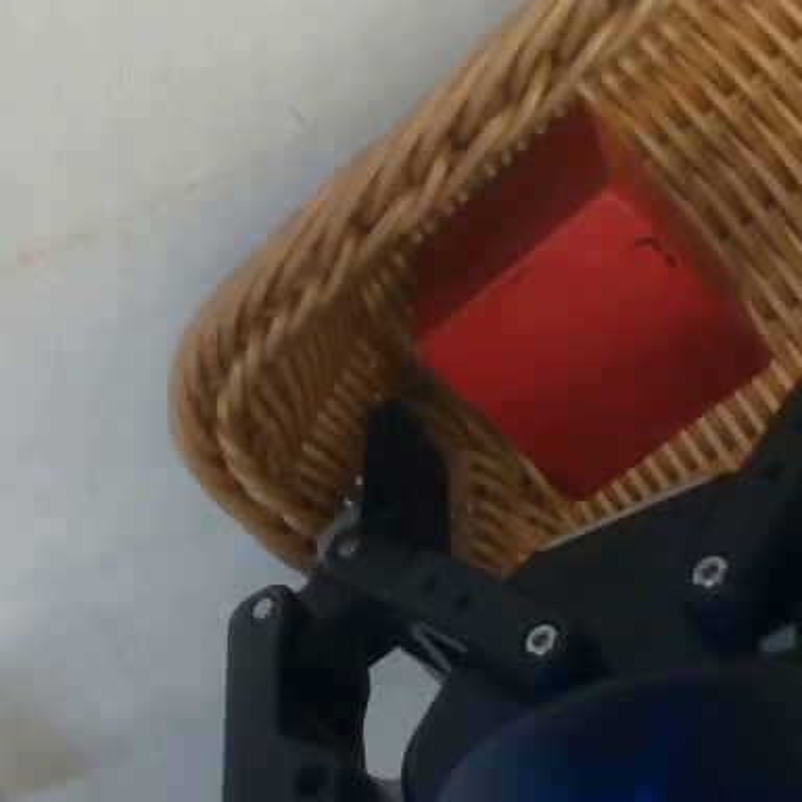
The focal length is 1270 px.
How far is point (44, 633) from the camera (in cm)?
36.3
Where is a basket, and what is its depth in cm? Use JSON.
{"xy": [264, 370], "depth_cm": 24.7}
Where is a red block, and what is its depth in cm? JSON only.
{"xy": [581, 312], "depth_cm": 23.1}
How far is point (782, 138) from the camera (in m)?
0.271
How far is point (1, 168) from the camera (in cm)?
28.0
